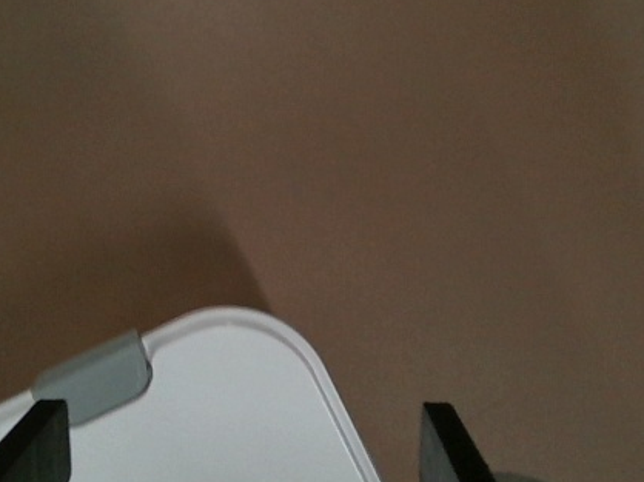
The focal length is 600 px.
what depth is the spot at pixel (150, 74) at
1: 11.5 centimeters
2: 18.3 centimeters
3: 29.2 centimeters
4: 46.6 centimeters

4

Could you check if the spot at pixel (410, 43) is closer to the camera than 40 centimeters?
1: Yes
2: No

2

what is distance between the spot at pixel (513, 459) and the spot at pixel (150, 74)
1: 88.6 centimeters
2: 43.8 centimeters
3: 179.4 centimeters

2

